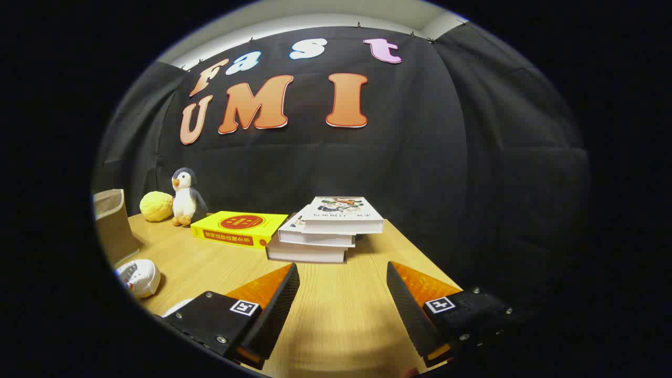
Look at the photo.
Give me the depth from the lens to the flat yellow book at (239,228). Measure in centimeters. 35.8
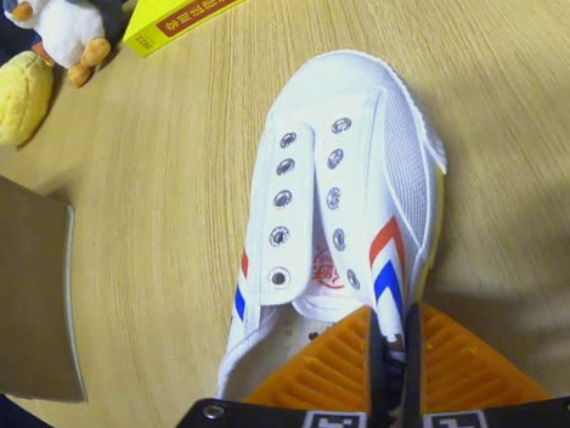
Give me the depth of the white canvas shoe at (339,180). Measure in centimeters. 15.7
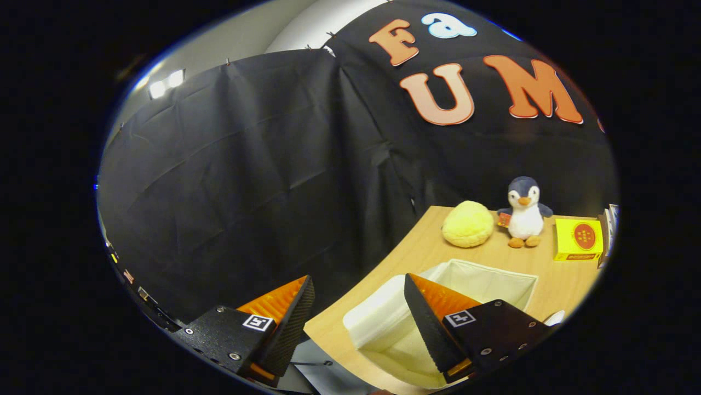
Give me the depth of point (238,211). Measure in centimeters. 62.0
